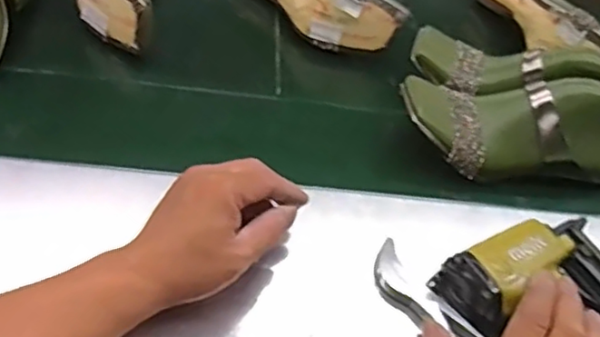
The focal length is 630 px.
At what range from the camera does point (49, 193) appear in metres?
0.504

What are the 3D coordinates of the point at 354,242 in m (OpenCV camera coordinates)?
(0.045, 0.061, 0.533)

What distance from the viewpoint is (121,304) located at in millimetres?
400

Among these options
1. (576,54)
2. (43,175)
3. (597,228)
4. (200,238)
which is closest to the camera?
(200,238)

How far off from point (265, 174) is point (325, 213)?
3.75 inches

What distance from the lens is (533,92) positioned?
62.0cm

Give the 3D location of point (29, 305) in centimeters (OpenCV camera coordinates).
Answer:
(-16.7, 8.4, 38.2)

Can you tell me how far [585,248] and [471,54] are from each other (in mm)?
253

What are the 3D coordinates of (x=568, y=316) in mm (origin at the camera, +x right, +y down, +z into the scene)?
(184, 101, 456)

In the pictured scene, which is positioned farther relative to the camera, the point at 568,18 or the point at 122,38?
the point at 568,18

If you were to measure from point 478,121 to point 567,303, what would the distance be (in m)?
0.209

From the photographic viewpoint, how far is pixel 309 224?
1.730ft

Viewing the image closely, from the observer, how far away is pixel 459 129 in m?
0.612

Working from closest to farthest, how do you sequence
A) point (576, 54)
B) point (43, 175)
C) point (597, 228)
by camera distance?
point (43, 175), point (597, 228), point (576, 54)

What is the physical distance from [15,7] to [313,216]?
394mm

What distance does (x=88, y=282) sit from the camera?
401 millimetres

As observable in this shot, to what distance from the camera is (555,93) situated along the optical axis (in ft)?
2.010

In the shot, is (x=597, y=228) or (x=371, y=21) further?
(x=371, y=21)

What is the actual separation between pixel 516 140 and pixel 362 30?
20.2 centimetres

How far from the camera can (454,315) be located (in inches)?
19.42

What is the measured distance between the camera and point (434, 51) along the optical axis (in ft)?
2.237

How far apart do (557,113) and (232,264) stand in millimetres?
361

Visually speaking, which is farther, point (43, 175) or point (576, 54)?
point (576, 54)
